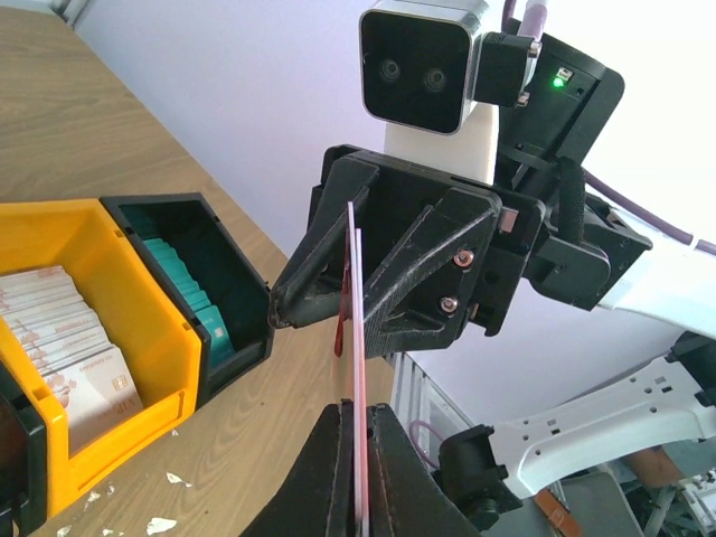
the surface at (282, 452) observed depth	17.3 in
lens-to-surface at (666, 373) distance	16.0 in
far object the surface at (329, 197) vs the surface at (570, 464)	The surface at (570, 464)
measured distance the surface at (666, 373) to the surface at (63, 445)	18.9 in
